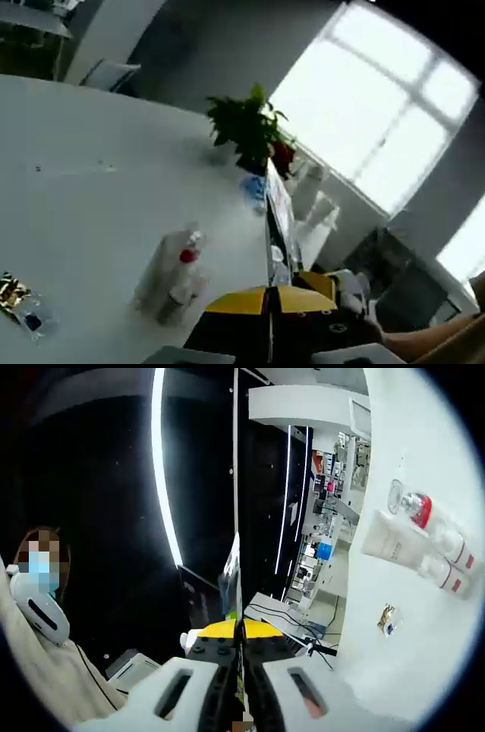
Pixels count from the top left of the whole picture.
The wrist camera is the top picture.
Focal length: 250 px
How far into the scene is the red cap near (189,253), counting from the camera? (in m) 0.368 metres
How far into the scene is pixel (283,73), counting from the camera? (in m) 2.370 metres
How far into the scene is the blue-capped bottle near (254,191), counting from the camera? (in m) 1.061 metres
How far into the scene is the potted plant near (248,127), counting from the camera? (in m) 1.087 metres
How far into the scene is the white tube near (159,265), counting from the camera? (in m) 0.316 metres
